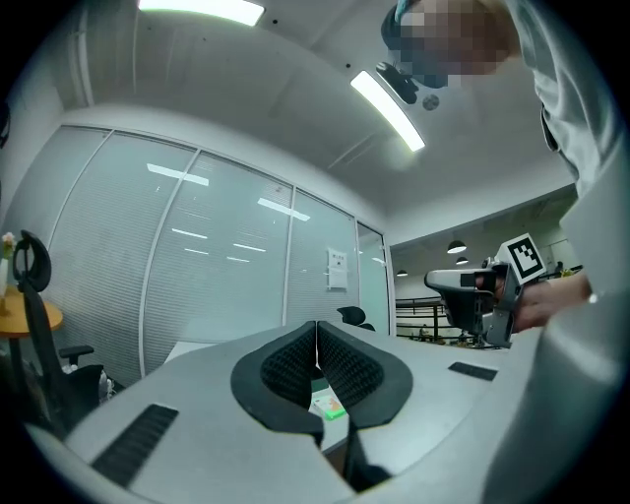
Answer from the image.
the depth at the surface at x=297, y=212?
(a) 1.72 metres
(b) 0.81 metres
(a) 1.72 metres
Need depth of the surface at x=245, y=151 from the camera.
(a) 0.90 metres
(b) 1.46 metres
(b) 1.46 metres
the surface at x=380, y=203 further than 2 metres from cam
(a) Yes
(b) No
(a) Yes
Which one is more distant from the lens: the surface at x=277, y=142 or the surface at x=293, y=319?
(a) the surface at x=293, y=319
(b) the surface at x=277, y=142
(b) the surface at x=277, y=142
